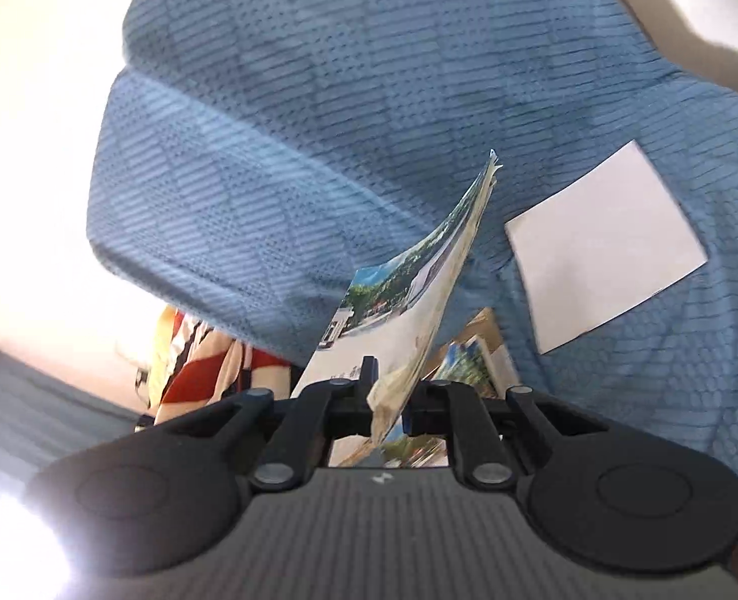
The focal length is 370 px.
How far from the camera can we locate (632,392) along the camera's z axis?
0.244 metres

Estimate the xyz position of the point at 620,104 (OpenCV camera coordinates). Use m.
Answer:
(0.279, -0.214, 0.300)

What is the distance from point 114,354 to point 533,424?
2.583 m

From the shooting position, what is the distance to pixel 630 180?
11.57 inches

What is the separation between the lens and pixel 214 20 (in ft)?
0.810

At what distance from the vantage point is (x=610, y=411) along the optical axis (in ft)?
0.843

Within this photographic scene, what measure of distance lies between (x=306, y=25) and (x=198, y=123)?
16.3 centimetres

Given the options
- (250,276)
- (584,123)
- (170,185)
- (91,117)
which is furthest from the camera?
(91,117)

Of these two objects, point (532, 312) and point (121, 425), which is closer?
point (532, 312)

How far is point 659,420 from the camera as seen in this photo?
214 millimetres

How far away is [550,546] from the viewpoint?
0.039m

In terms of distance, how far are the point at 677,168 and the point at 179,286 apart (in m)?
0.659

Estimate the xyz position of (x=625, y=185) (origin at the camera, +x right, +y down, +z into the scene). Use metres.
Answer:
(0.260, -0.114, 0.298)

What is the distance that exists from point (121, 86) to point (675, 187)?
592 millimetres

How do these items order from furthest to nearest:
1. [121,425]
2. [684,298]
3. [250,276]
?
[121,425]
[250,276]
[684,298]

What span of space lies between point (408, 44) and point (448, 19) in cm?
4.6

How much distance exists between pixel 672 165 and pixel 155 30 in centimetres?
52.1

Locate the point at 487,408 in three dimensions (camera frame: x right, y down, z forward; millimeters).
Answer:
(30, 28, 90)

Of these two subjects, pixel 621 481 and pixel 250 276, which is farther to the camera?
pixel 250 276

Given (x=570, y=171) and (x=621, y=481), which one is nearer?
(x=621, y=481)

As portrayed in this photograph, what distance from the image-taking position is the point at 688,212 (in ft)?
0.760

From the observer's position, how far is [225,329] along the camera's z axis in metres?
0.581

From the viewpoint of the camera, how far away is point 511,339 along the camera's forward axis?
38.5 centimetres
